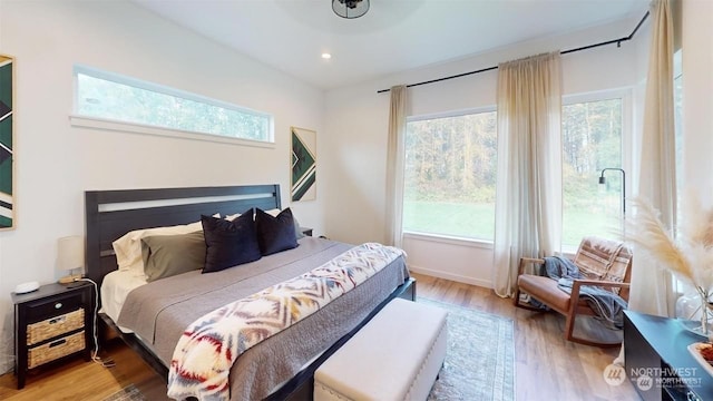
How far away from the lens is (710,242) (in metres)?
1.41

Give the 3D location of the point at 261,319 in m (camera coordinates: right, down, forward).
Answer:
(-0.48, 0.60, 1.40)

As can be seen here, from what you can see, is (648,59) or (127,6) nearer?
(648,59)

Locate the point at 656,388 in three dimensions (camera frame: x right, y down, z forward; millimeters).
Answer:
(1641, 1026, 1508)

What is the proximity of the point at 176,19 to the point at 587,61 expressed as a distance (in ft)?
13.9

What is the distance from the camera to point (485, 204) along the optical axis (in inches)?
143

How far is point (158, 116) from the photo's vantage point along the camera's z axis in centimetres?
278

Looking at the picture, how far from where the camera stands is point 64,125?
2.17m

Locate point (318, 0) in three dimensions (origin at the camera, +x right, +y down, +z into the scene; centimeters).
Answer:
(-34, -176, 243)

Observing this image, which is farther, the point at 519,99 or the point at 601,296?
the point at 519,99

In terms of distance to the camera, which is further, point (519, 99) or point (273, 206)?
point (273, 206)

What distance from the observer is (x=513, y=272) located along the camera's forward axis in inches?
127

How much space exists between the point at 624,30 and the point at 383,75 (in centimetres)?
265

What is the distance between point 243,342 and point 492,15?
336 cm

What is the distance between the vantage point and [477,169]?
367cm

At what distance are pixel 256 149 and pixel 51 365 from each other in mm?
2664

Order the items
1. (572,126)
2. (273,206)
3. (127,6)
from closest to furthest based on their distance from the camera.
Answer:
(127,6)
(572,126)
(273,206)

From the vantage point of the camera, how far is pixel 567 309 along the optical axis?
234cm

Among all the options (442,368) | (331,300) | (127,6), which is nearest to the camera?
(331,300)

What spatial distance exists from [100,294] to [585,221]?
473 cm

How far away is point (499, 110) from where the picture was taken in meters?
3.30

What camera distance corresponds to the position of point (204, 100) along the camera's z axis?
3152 millimetres

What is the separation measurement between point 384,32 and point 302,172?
2273 mm
